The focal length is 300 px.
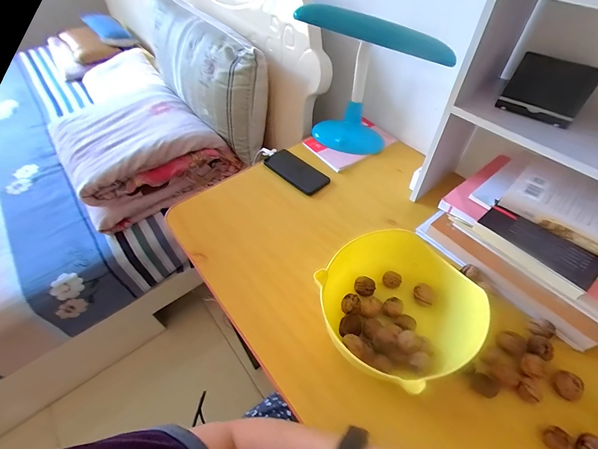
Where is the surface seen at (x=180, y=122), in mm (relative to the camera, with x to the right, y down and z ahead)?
(-351, -303, 896)

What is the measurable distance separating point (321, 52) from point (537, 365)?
736 millimetres

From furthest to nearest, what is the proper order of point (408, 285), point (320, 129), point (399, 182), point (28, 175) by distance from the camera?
1. point (28, 175)
2. point (320, 129)
3. point (399, 182)
4. point (408, 285)

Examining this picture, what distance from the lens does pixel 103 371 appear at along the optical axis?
42.93 inches

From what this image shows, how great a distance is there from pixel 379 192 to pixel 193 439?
0.59 meters

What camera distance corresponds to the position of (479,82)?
498 millimetres

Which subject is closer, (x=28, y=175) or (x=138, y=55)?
(x=28, y=175)

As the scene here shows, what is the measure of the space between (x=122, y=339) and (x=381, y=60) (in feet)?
3.87

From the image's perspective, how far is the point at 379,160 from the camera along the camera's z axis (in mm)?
722

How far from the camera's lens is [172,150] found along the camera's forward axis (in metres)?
0.83

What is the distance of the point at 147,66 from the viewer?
1.48m

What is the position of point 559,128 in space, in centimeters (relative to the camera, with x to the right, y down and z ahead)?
(38.2, -14.1, 44.3)

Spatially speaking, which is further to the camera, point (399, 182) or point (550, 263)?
point (399, 182)

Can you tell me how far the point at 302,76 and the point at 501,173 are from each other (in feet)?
1.76

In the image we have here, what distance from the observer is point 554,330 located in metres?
0.45

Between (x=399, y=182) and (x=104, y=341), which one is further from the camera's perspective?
(x=104, y=341)

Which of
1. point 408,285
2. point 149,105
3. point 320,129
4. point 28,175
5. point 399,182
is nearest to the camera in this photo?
point 408,285

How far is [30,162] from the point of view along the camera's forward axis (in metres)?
1.12

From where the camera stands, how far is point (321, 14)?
46.4cm

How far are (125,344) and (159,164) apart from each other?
68.9cm

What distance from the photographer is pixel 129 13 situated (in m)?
1.97

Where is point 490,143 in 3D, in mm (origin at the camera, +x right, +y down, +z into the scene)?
(422, -179, 665)

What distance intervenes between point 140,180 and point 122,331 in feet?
1.83
